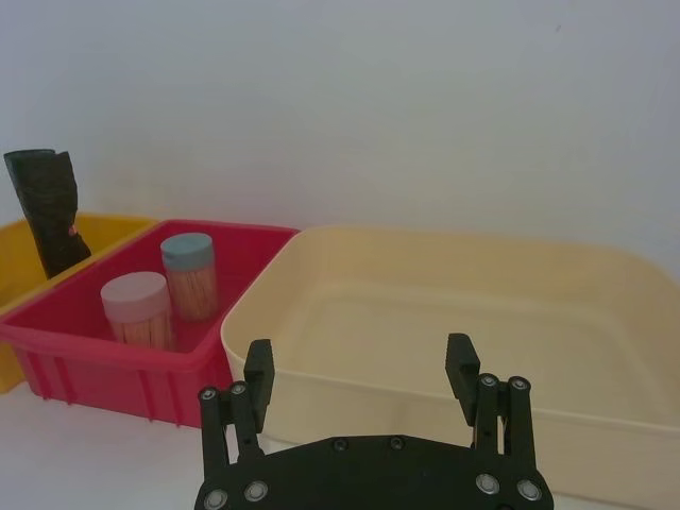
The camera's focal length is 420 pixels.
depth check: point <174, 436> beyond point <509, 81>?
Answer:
nope
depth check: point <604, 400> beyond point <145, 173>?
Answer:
nope
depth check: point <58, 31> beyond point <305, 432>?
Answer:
yep
